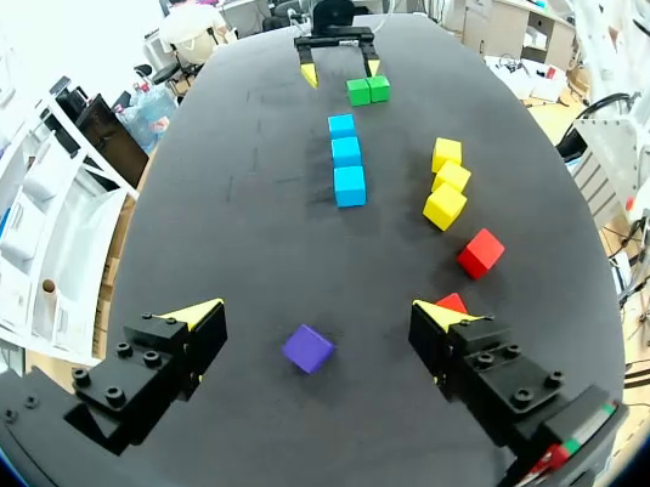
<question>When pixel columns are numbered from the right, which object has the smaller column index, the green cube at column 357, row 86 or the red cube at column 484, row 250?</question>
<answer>The red cube</answer>
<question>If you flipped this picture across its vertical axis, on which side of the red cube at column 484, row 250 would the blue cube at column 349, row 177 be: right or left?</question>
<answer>Right</answer>
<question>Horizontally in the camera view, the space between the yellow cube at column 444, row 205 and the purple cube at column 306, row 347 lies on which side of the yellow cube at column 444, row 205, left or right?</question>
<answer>Left</answer>
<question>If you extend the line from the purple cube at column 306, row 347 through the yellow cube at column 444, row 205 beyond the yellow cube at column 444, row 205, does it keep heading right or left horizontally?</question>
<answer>Right</answer>
